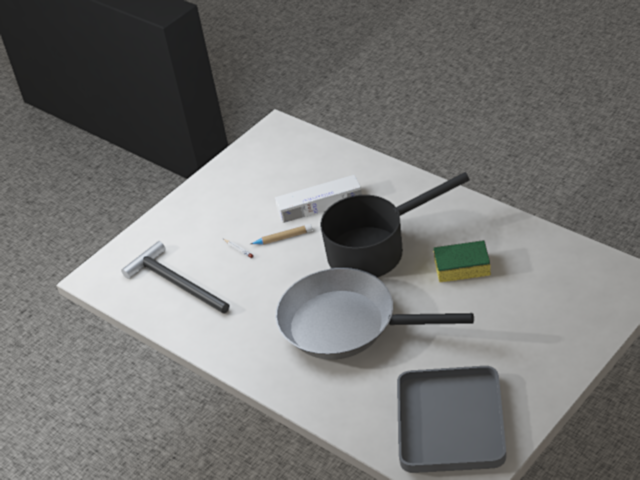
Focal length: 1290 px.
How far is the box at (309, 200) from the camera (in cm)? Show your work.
Actual size ≈ 19.3 cm
Edge pixels: (277, 210), (360, 187)
Size in pixels = √((360 − 277)² + (210 − 187)²) = 86 px
Depth = focal length × actual size ÷ size in pixels = 1290 × 19.3 ÷ 86 = 289.5 cm
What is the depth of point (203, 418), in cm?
336.4
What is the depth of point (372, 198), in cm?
277.8
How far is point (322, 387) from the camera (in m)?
2.52
